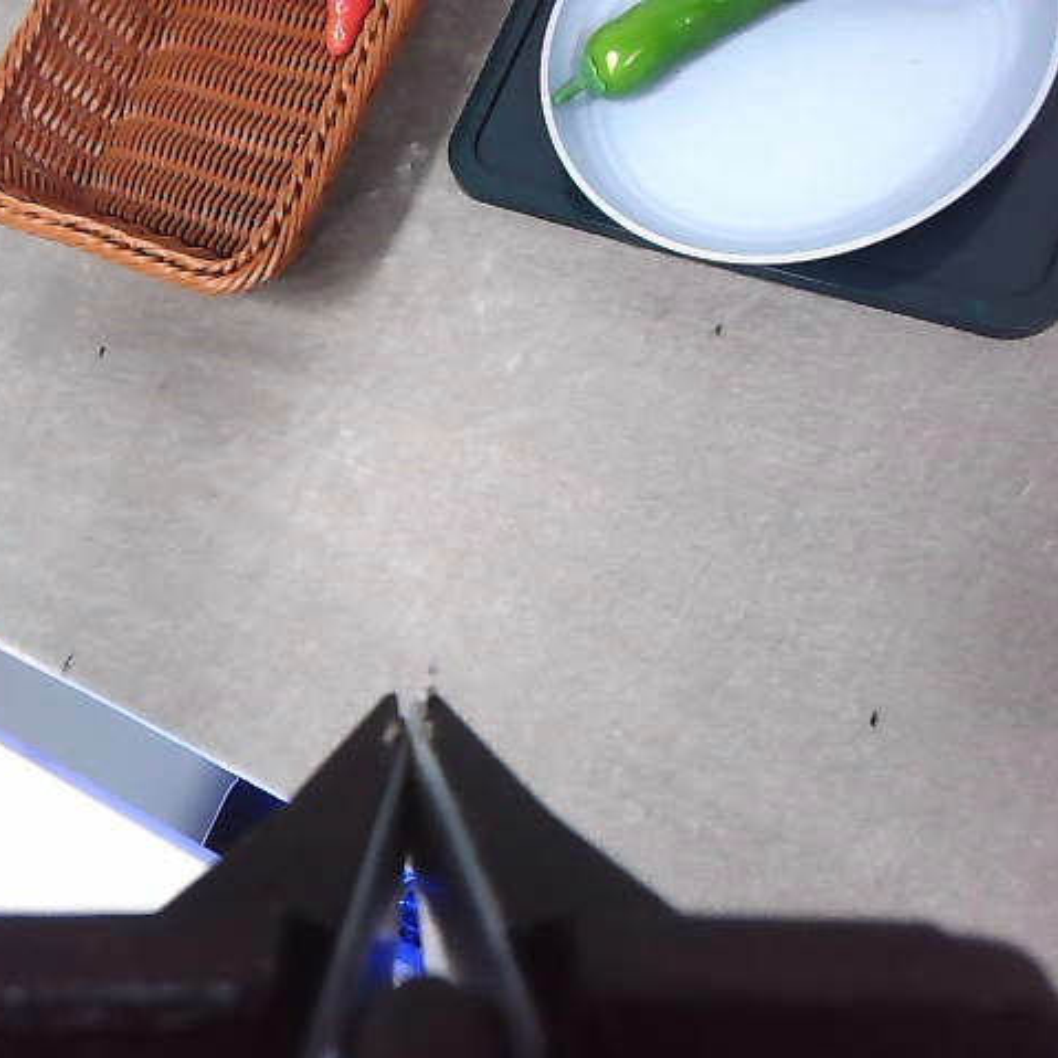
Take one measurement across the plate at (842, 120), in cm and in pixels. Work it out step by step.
Actual size ≈ 17.8 cm
Edges: (551, 132), (1023, 132)
Apparent size = 1023 - 551 = 472 px
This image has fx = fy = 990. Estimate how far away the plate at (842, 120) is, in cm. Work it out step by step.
Depth = focal length · actual size / apparent size = 990 · 17.8 / 472 = 37.3 cm
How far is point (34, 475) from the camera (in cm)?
50.3
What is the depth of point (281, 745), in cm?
43.2
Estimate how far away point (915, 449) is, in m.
0.380
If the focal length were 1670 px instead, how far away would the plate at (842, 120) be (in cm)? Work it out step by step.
Depth = focal length · actual size / apparent size = 1670 · 17.8 / 472 = 63.0 cm
